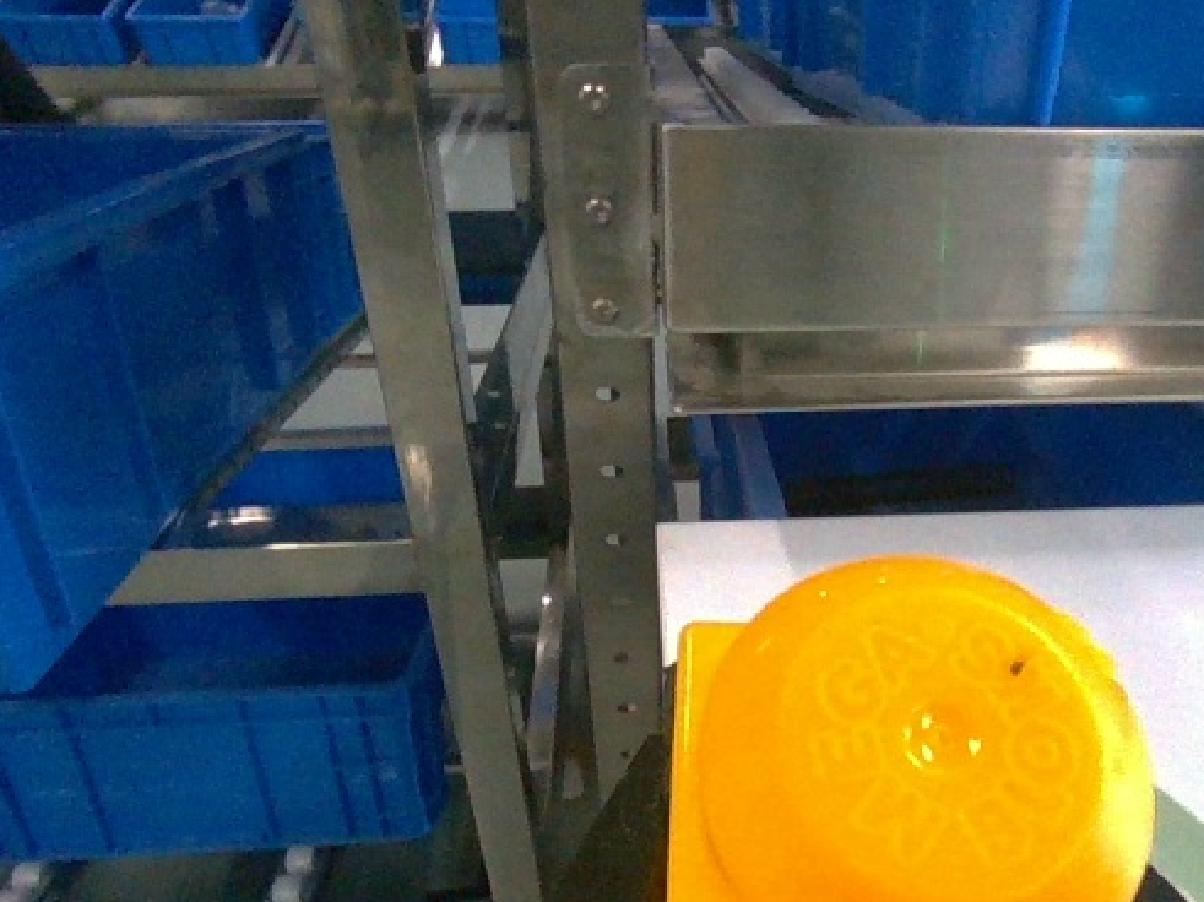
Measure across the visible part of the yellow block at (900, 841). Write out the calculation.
Real size ≈ 3.3 cm
Opposite edges: (672, 833), (1150, 851)
Size in the image = √((1150 − 672)² + (851 − 833)²) = 478 px
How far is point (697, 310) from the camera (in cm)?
34.2
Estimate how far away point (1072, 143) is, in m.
0.33
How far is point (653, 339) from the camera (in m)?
0.50
